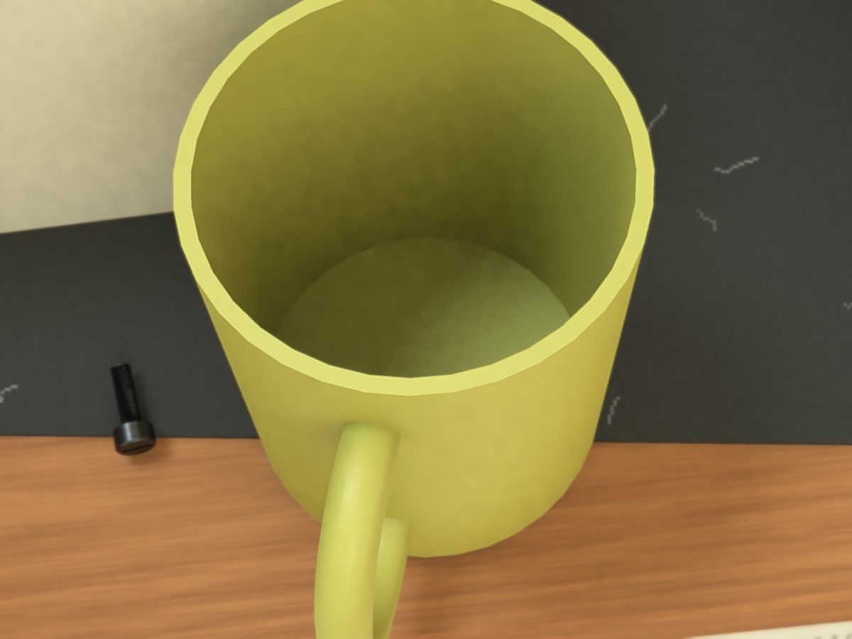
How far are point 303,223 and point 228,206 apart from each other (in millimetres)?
43

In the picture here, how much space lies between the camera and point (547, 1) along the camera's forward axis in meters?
0.37

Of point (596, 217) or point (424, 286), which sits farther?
point (424, 286)

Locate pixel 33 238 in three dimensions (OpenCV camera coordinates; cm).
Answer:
(-9.8, -2.0, 34.7)

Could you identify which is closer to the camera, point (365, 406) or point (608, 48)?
point (365, 406)

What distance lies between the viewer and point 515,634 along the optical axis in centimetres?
30.7

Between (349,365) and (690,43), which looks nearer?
(349,365)

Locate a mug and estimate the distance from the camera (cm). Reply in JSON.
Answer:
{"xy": [415, 263], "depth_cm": 33.7}

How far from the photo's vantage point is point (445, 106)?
0.28 m

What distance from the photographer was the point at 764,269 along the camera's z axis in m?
0.34

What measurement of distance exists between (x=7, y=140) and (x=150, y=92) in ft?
0.12

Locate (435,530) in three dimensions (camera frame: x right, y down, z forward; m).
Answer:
(0.002, 0.045, 0.292)

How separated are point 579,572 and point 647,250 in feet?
0.27

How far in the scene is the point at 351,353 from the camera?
32.8 centimetres

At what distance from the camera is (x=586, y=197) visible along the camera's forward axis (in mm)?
279

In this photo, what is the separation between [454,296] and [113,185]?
0.284 feet

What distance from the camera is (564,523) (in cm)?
31.5

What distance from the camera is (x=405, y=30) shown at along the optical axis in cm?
26.2
